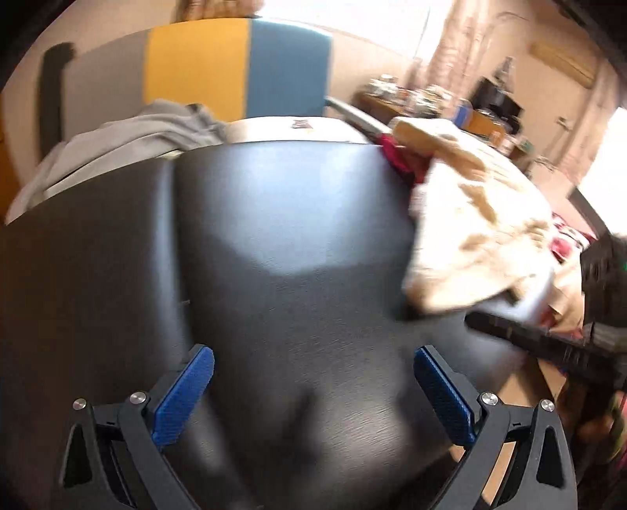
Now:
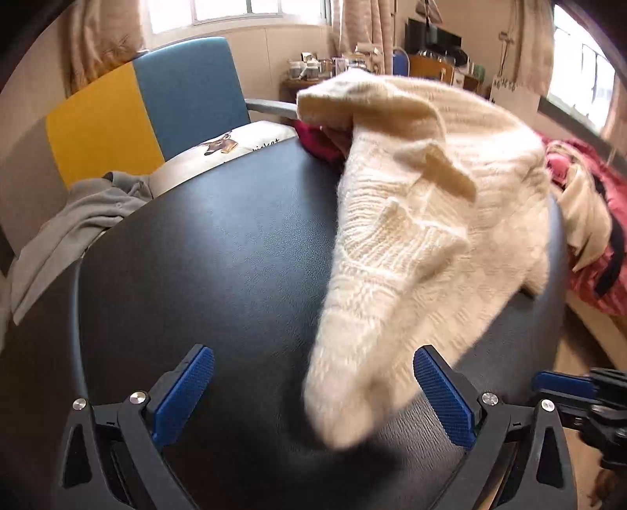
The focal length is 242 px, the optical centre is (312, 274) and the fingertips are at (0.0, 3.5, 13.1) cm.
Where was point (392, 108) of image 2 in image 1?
[464, 157]
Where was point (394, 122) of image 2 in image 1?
[461, 165]
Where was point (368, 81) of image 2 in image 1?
[456, 135]
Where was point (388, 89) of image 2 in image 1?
[465, 144]
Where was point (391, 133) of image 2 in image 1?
[458, 171]
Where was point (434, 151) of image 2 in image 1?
[481, 190]
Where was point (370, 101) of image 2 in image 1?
[453, 147]
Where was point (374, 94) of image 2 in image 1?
[456, 144]
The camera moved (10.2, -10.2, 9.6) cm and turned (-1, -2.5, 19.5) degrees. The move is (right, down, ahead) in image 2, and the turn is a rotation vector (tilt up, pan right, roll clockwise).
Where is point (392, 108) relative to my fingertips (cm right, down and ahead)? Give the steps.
Same point in image 1: (464, 157)
Lens distortion: too large to triangulate
Depth ≈ 19.0 cm
Right of the camera ≈ 8.0 cm
Down from the camera ≈ -16.6 cm
Offset = (right, down, depth) − fingertips = (8.0, -16.6, 19.0) − (0.0, 3.5, 13.1) = (8.0, -20.1, 5.9) cm
Between the fingers? no
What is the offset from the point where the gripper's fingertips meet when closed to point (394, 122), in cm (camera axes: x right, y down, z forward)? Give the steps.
Same point in image 1: (461, 165)
Lens distortion: too large to triangulate
Depth ≈ 19.8 cm
Right of the camera ≈ 8.2 cm
Down from the camera ≈ -15.3 cm
Offset = (right, down, depth) − fingertips = (8.2, -15.3, 19.8) − (0.0, 3.5, 13.1) = (8.2, -18.8, 6.7) cm
Between the fingers? no
